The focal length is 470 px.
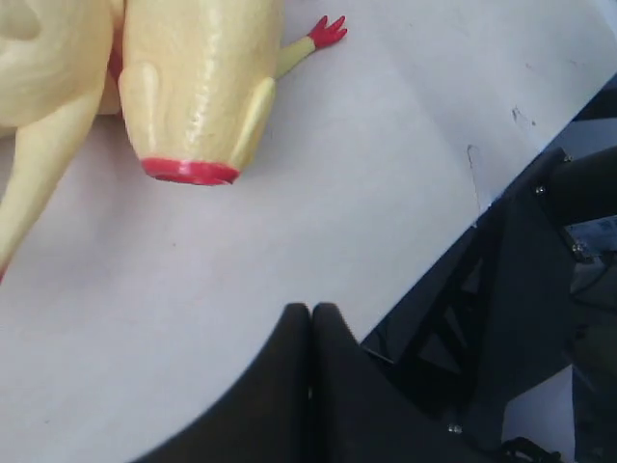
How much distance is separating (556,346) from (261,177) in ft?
1.17

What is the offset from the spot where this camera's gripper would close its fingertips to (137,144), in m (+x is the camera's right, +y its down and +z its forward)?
(-0.089, -0.066, 0.126)

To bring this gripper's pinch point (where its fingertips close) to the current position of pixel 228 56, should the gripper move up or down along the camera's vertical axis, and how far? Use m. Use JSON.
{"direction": "up", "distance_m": 0.106}

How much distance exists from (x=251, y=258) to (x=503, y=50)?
424 millimetres

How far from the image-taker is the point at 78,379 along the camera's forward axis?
27.1cm

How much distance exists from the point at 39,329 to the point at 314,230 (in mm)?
195

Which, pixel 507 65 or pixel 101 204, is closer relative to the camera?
pixel 101 204

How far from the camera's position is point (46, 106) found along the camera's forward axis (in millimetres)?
217

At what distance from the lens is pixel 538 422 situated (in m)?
0.47

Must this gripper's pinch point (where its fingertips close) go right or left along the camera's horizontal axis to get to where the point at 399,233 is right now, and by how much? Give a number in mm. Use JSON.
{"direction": "right", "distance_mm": 79}

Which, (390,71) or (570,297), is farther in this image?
(570,297)

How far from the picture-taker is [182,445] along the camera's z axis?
0.06 m

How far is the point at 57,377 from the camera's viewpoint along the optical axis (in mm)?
266

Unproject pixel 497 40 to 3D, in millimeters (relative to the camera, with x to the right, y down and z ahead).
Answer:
(228, -201, 572)

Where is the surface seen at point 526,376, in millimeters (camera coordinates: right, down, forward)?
(222, 169, 485)

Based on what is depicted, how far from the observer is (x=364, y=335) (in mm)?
370

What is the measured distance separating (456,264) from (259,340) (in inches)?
11.42

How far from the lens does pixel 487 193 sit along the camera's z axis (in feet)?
1.59

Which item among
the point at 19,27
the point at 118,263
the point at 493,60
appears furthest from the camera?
the point at 493,60

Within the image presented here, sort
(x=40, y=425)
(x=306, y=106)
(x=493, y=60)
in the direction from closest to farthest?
(x=40, y=425), (x=306, y=106), (x=493, y=60)

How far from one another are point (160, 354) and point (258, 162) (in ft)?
0.50

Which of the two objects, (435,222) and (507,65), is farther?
(507,65)

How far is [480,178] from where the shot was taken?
0.49 metres

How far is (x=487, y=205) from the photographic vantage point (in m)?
0.48

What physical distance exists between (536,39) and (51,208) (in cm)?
59.8

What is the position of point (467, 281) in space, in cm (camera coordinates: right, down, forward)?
(17.5, 7.8, 52.2)

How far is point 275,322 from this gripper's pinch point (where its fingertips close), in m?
0.22
